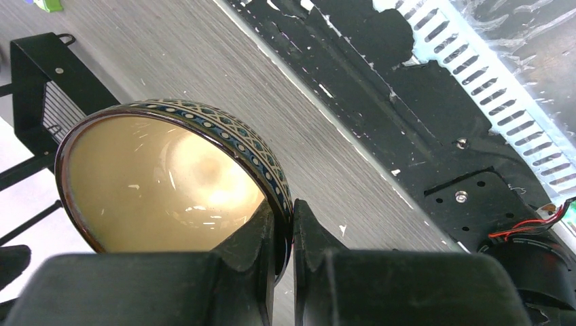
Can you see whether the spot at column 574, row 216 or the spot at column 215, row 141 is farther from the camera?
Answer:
The spot at column 574, row 216
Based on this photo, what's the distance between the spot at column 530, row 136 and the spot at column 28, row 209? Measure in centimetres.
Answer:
95.8 cm
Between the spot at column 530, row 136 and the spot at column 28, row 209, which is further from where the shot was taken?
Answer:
The spot at column 28, row 209
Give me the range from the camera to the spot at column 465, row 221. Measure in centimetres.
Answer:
28.9 cm
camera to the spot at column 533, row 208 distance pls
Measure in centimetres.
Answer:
25.0 cm
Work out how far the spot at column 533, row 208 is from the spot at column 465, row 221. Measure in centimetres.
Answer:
5.5 cm
